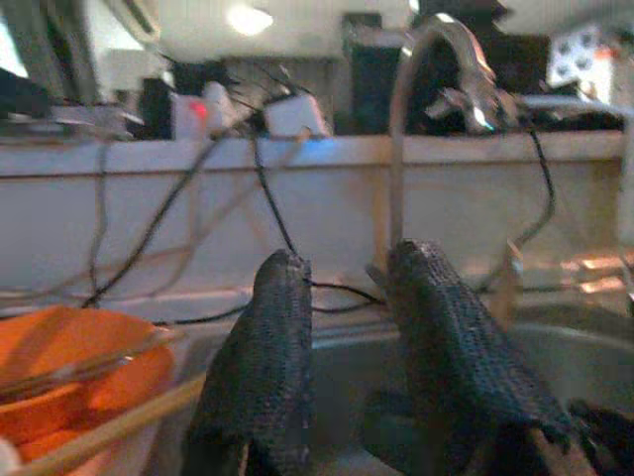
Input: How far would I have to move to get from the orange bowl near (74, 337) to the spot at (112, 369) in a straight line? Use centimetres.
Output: 8.0 centimetres
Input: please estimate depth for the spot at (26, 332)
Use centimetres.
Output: 37.9 centimetres
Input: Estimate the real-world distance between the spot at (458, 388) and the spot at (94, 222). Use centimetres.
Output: 50.8 centimetres
